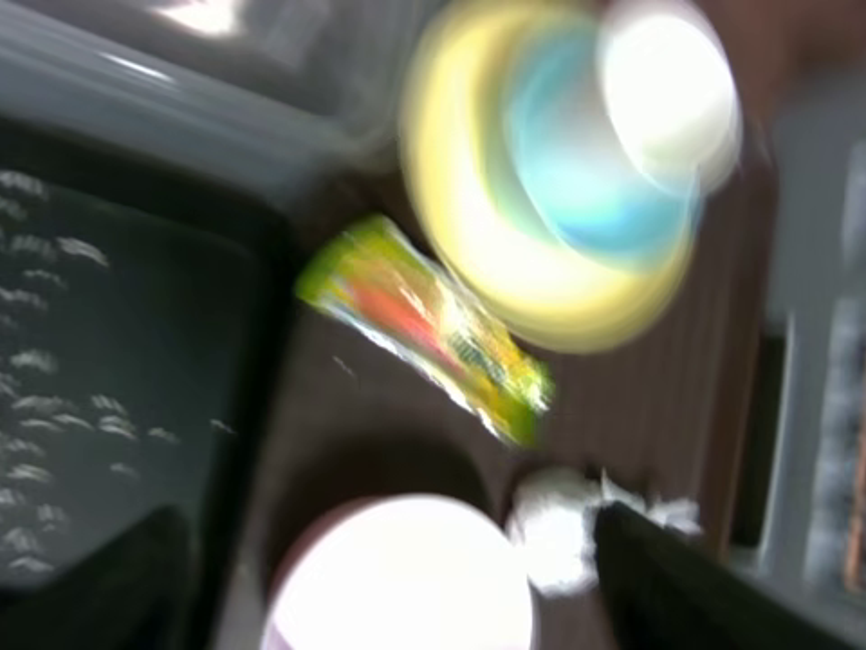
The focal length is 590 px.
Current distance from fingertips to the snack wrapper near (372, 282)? Close to 19.1 centimeters.
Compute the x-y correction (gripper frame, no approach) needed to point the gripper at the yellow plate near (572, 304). The in-plane displacement from the gripper axis to the yellow plate near (572, 304) amounts to 10.4 centimeters to the right and 6.1 centimeters down.
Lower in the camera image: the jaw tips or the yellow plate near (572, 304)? In the camera image, the jaw tips appear lower than the yellow plate near (572, 304).
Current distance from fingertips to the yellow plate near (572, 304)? Close to 25.8 centimeters.
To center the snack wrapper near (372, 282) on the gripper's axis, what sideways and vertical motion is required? Move the gripper 0.6 centimeters to the left and 3.2 centimeters down.
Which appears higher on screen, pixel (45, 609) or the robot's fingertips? In the frame, the robot's fingertips appear higher than pixel (45, 609).
